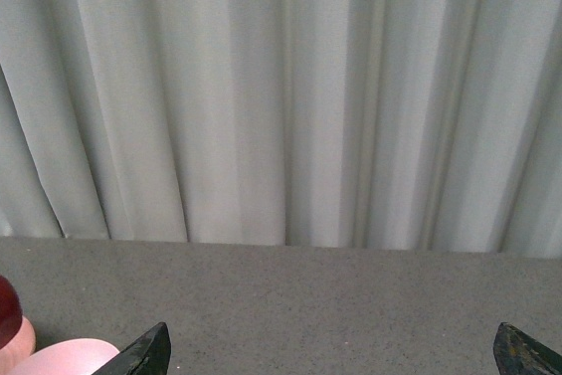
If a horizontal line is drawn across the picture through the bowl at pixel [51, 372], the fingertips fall above it.
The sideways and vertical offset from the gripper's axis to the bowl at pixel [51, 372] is 26.7 cm to the left and 26.1 cm down.
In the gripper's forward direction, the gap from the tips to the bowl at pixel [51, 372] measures 21.9 cm.
